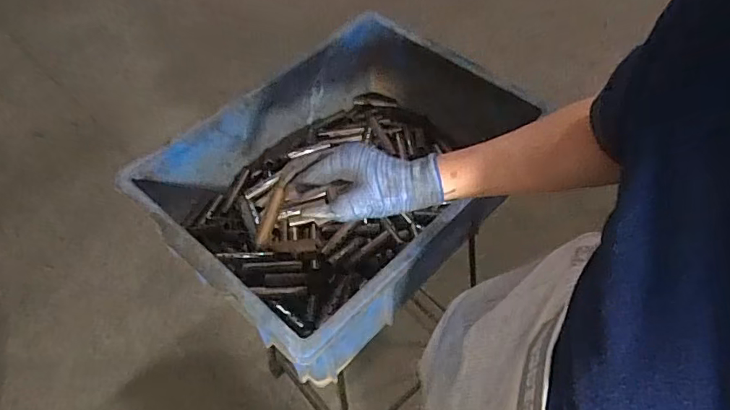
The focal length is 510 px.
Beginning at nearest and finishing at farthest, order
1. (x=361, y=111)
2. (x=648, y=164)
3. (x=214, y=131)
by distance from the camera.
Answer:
(x=648, y=164)
(x=214, y=131)
(x=361, y=111)

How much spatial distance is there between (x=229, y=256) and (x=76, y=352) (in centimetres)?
100.8

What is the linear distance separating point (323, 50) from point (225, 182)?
0.837 feet

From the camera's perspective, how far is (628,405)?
22.0cm

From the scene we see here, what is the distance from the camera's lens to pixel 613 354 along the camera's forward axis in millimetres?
227

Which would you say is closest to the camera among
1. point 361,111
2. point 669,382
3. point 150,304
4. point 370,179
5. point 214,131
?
point 669,382

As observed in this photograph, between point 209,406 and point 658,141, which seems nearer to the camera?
point 658,141

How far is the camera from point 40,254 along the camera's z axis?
67.79 inches

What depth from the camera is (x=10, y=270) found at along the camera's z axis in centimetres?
158.0

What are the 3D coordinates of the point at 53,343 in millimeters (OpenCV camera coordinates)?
(-855, 382, 1416)

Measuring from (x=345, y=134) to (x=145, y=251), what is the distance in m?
0.967

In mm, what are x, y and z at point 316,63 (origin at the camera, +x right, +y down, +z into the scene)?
(-76, -221, 805)

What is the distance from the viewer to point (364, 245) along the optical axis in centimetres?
67.4

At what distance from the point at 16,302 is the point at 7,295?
0.032 metres

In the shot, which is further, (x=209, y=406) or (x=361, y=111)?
(x=209, y=406)

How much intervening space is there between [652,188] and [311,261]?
0.492 metres

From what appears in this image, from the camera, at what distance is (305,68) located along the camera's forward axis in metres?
0.796

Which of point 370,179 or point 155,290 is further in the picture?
point 155,290

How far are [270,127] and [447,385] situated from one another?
1.606 feet

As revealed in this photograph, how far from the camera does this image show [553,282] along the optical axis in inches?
16.07

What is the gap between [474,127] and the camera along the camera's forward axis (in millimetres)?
847

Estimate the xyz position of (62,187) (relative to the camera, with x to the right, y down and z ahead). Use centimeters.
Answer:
(-100.9, -5.9, 173.4)

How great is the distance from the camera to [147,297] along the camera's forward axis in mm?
1517
